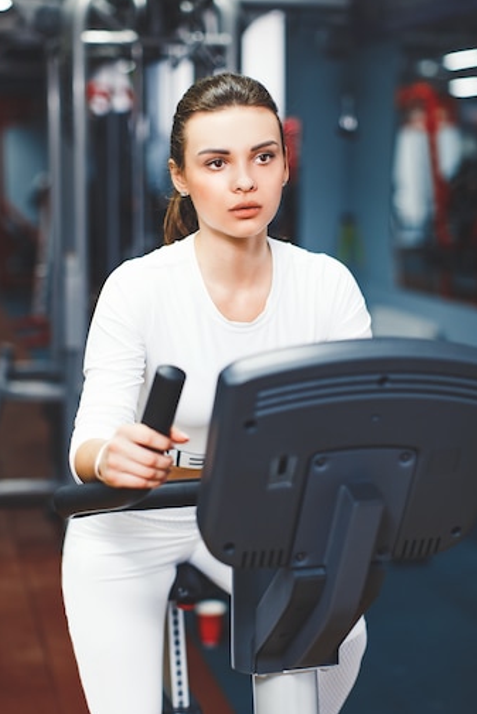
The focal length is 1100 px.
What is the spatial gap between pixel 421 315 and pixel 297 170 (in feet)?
5.38

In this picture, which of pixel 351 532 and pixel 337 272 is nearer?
pixel 351 532

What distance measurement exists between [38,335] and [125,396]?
7.54 m

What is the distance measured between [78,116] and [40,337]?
17.2 ft

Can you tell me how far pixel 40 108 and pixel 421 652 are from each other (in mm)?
10744

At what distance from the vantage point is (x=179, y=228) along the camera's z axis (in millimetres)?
1657

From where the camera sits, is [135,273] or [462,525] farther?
[135,273]

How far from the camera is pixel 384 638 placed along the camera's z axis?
3.15 meters

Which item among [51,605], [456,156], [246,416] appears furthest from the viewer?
[456,156]

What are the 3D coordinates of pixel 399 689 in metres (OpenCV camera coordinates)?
(0.41, 0.85, 2.82)

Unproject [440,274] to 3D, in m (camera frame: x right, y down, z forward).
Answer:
(1.11, -0.45, 6.02)

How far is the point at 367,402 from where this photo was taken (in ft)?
3.21

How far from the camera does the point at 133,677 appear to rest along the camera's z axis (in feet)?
4.80

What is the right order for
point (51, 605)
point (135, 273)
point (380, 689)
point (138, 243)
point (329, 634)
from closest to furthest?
point (329, 634) < point (135, 273) < point (380, 689) < point (51, 605) < point (138, 243)

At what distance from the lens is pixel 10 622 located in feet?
10.8

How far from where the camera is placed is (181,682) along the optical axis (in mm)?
1630

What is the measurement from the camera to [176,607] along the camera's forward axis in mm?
1588

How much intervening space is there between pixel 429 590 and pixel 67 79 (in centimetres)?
207

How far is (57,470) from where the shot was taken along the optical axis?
14.5 ft

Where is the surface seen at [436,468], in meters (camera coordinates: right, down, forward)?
(0.19, 0.11, 1.04)

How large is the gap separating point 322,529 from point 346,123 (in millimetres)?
4221

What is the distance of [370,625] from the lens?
322 cm
